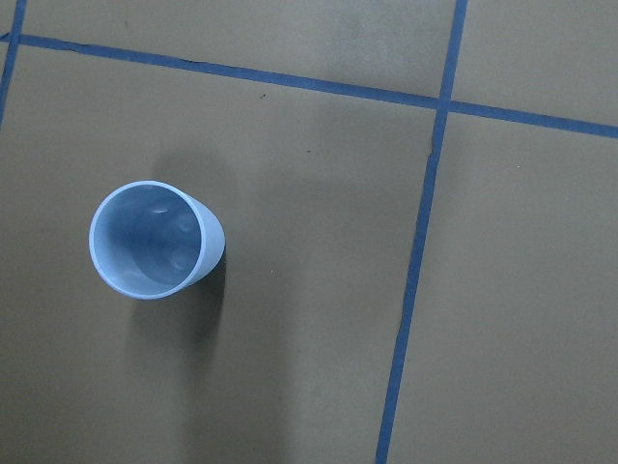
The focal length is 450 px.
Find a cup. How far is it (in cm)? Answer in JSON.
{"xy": [149, 243], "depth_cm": 37.0}
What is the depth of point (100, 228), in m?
0.305
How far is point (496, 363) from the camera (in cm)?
38.3
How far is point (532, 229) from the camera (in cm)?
38.5
